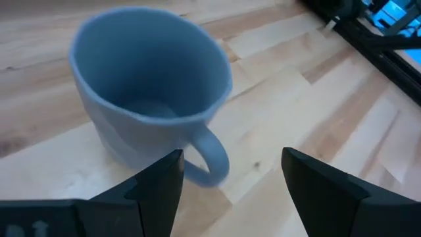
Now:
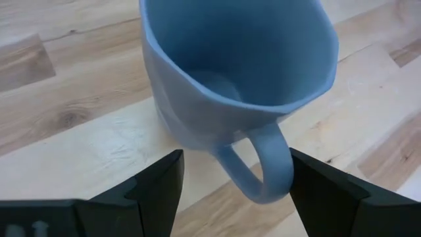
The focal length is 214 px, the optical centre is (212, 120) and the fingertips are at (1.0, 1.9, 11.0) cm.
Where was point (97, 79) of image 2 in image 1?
[34, 110]
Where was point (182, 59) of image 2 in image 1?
[118, 94]
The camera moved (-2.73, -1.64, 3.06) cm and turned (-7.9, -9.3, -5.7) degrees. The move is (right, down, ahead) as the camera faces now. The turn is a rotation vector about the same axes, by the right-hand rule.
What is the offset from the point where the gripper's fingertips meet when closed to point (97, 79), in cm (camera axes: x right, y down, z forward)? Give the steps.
Match in image 1: (34, 110)
Lens distortion: small
With the camera's turn undone = (34, 110) rotated by (7.9, 9.3, 5.7) degrees = (86, 68)
Disparity in x = 86 - 97 = -11 px
Pixels from centre = 86 - 212 = -126 px
Depth = (focal length * move right - pixels from centre * move ahead) / disparity = (214 * (-2.73) - (-126) * 3.06) / (-11) = (-584.22 - (-385.56)) / (-11) = -198.66 / (-11) = 18.1 cm
Right of the camera = (x - centre x) * depth / focal length = (97 - 212) * 18.1 / 214 = -9.7 cm
Down from the camera = (y - centre y) * depth / focal length = (79 - 120) * 18.1 / 214 = -3.5 cm
Offset = (right, down, depth) - fingertips = (-9.7, -3.5, 18.1) - (1.0, 1.9, 11.0) = (-10.7, -5.4, 7.1) cm
Between the fingers? no
